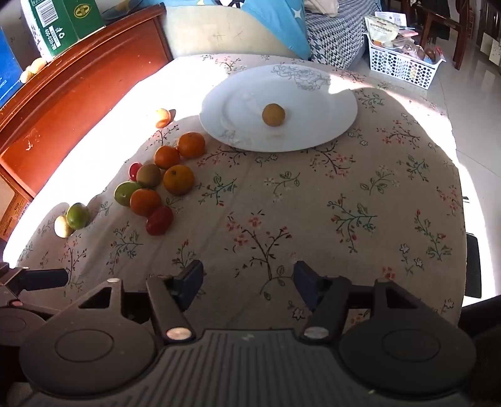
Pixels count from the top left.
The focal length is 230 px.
### Please report the distance between the lens and the red tomato at <160, 219>. Use cm.
Approximately 20.0 cm

### Compare the white plate with the white basket: which one is closer to the camera?
The white plate

### Determine the physical width of the red tomato at <160, 219>. Use cm.
Approximately 2.0 cm

